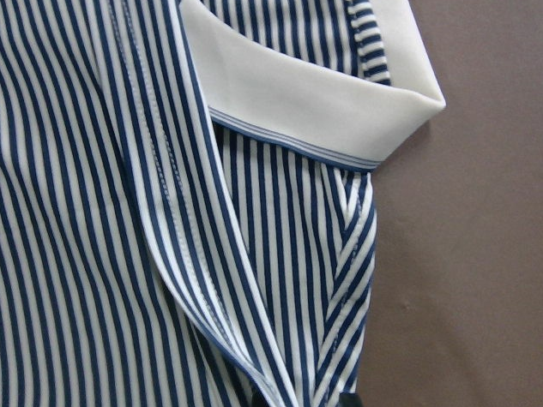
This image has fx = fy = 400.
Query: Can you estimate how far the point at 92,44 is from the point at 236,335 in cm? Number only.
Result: 14.4
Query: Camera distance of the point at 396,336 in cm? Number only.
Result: 17.2
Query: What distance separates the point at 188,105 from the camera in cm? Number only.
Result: 17.3
